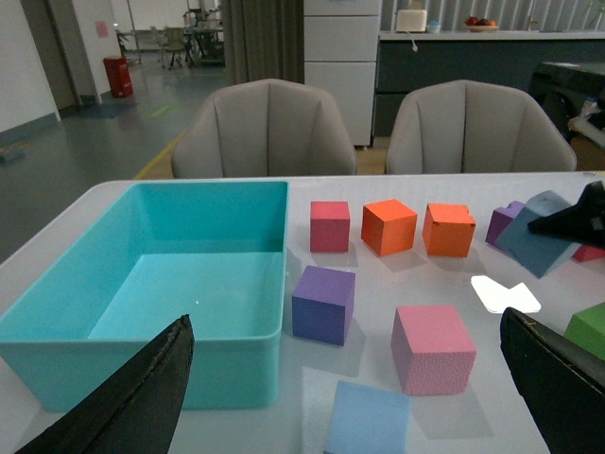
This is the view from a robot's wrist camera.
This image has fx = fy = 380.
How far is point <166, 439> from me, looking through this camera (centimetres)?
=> 8.4
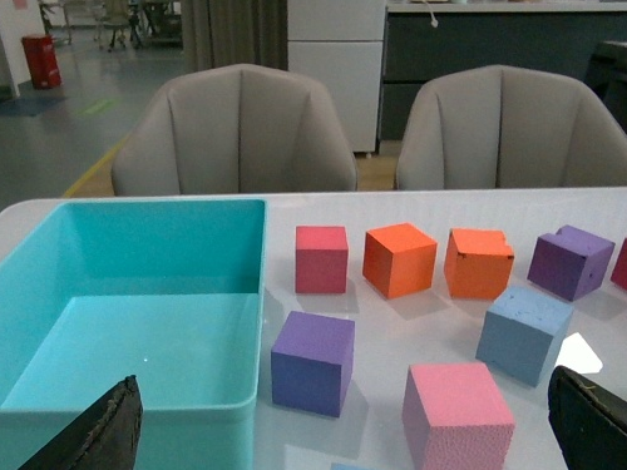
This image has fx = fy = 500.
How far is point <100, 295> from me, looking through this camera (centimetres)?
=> 56.4
